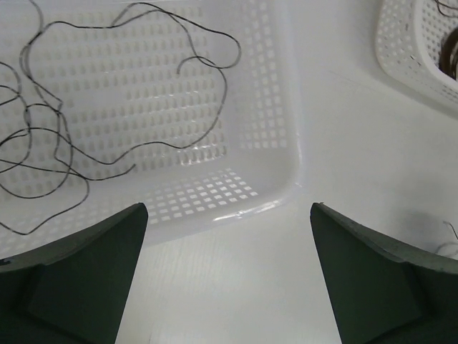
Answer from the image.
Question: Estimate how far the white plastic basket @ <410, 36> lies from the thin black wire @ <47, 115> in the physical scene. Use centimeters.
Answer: 40.4

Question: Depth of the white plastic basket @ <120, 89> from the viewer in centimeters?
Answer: 29.5

